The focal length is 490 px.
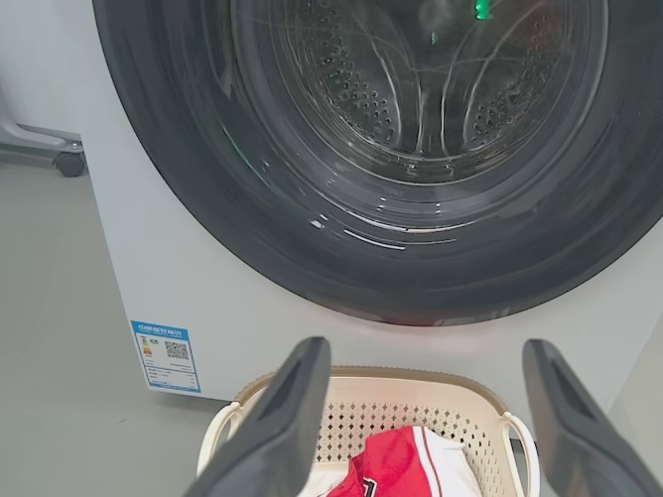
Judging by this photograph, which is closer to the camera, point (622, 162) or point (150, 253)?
point (622, 162)

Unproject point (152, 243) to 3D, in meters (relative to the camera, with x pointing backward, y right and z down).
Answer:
(-0.550, -0.180, -0.003)

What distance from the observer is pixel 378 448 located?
465mm

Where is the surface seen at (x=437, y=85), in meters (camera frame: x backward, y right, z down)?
(-0.442, 0.096, -0.146)

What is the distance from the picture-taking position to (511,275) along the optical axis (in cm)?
42.1

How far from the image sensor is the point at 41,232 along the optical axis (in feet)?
2.99

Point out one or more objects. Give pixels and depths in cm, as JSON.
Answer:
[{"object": "drum", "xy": [341, 88], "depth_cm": 46.3}]

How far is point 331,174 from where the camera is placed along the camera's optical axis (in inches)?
18.32

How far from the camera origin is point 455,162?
1.490ft

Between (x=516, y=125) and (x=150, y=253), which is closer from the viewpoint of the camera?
(x=516, y=125)

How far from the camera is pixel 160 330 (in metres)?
0.60

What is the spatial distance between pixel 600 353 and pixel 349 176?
326 millimetres

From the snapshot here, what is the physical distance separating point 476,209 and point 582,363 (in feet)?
0.72

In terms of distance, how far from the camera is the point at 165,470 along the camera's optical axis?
0.53 metres

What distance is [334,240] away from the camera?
46.4 centimetres

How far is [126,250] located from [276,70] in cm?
25.5

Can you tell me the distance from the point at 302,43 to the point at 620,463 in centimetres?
44.4
